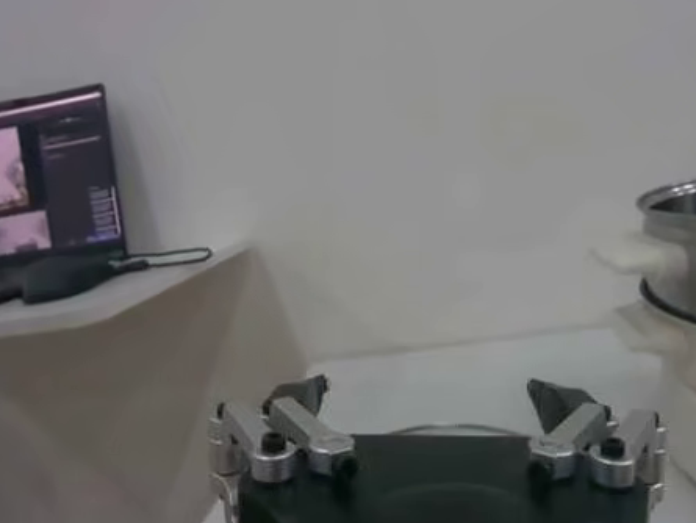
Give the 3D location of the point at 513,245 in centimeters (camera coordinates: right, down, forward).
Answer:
(23.7, -2.3, 71.1)

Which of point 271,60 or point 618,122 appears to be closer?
point 618,122

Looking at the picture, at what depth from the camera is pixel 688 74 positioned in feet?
2.027

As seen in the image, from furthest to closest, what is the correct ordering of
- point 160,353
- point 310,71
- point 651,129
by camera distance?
point 160,353
point 310,71
point 651,129

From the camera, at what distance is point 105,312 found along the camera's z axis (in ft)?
1.649

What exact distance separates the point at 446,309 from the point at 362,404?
0.201 metres

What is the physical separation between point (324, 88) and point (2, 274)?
20.16 inches

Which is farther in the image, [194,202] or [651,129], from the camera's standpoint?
[194,202]

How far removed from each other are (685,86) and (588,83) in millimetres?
124

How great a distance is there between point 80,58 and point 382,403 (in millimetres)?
676

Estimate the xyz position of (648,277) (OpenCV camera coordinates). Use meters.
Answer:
(0.203, 0.011, 0.326)

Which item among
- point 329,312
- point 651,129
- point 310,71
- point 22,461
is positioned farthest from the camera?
point 22,461

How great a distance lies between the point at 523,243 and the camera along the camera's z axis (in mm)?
708

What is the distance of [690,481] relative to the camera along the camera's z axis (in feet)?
1.233

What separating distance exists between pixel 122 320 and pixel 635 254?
0.785 metres

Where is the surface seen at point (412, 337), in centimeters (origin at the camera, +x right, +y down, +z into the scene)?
(9.8, 11.4, 77.1)

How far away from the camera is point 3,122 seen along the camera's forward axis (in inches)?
32.87

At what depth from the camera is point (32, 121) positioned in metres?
0.821

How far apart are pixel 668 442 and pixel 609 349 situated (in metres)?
0.246

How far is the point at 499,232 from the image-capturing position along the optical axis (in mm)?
713

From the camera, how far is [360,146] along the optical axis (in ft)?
2.426

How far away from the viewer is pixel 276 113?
0.760 m

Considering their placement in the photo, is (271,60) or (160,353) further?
(160,353)
